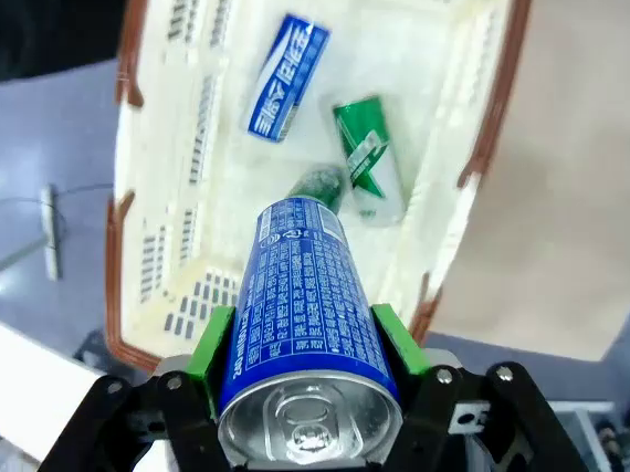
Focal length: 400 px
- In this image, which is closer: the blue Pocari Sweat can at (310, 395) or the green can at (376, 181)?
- The blue Pocari Sweat can sits closer.
